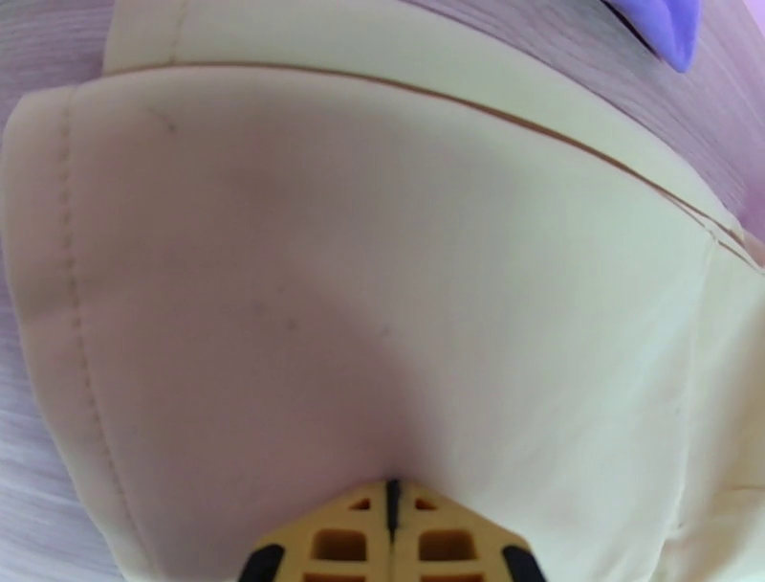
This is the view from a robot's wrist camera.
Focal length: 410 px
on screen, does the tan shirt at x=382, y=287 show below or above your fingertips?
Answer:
above
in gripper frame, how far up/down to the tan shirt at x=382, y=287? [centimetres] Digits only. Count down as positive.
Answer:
-4.9
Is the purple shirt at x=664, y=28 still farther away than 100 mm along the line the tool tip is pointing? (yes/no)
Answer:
no
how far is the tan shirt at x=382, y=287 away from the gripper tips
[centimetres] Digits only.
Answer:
5.2
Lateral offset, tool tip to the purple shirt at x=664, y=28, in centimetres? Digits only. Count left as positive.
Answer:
-9.5
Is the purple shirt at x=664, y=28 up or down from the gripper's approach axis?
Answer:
up
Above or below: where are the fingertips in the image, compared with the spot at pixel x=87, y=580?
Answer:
above
